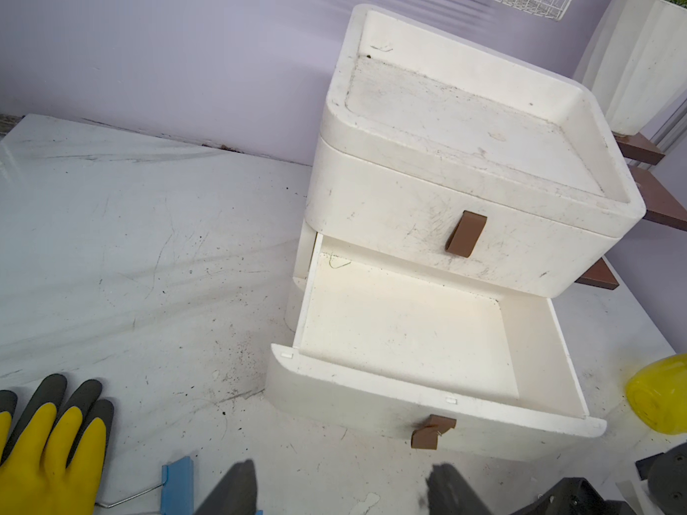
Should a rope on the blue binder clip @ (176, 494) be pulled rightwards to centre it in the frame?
yes
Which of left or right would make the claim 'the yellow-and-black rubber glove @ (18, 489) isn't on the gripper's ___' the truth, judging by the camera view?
right
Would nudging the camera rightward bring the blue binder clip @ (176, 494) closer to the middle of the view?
no
